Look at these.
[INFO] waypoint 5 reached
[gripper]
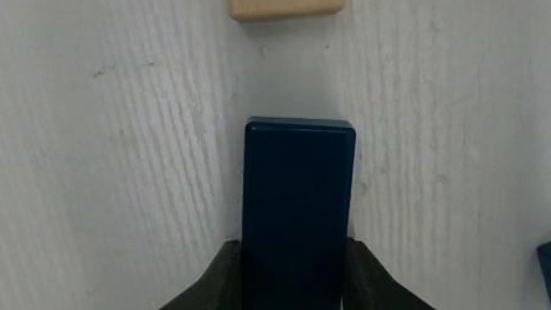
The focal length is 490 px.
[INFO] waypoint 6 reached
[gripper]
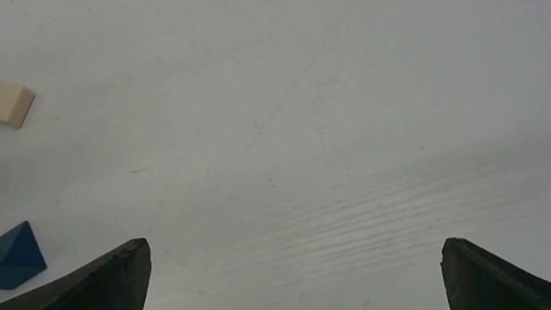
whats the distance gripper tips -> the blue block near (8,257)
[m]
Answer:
0.24 metres
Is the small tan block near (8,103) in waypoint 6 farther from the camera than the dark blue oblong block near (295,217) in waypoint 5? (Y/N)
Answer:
Y
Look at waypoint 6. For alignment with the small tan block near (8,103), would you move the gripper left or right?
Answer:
Left
